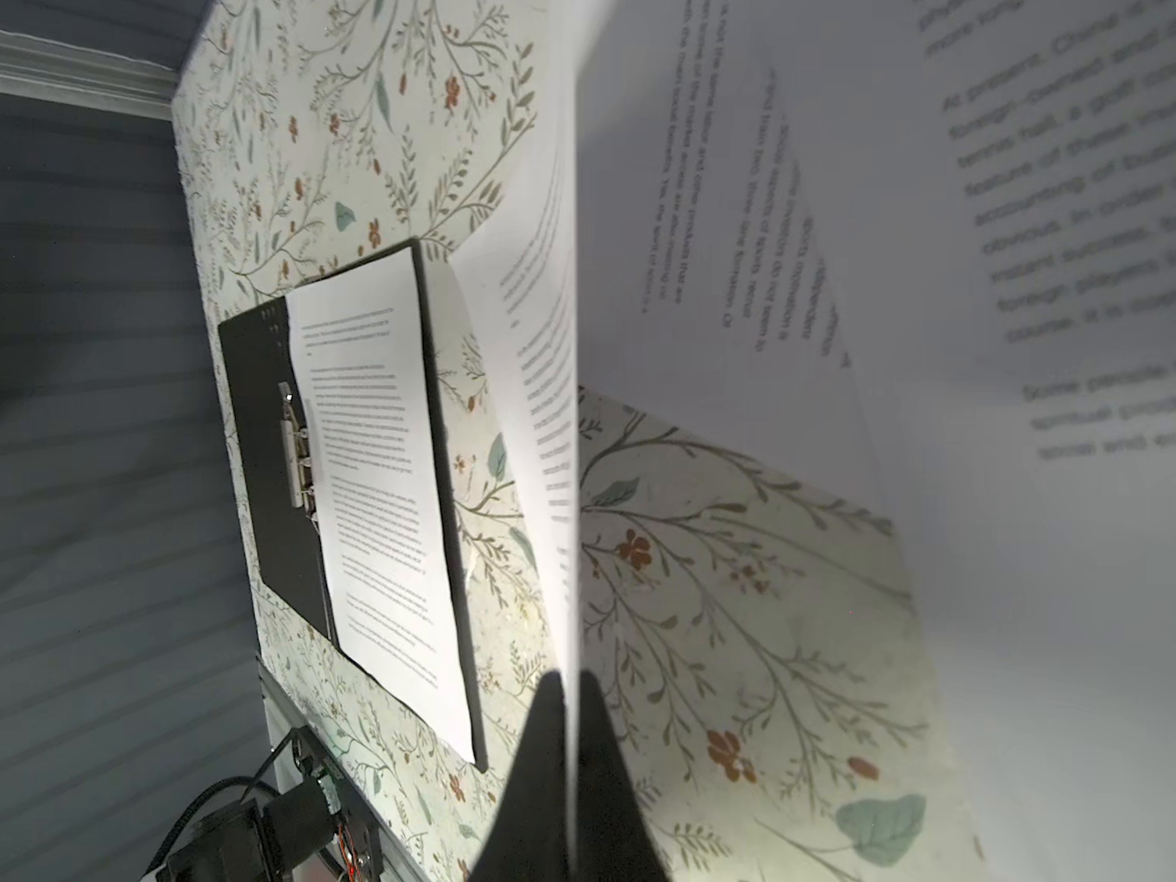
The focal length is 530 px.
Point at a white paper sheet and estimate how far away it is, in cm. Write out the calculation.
Position in the image: (355, 318)
Edge pixels: (348, 272), (400, 699)
Apparent size = sqrt((400 - 348)**2 + (699 - 272)**2) = 430 px
Physical size ~ 29.6 cm
Depth = focal length * physical size / apparent size = 530 * 29.6 / 430 = 36.5 cm
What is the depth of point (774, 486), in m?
0.17
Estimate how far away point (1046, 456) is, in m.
0.12
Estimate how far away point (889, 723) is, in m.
0.15
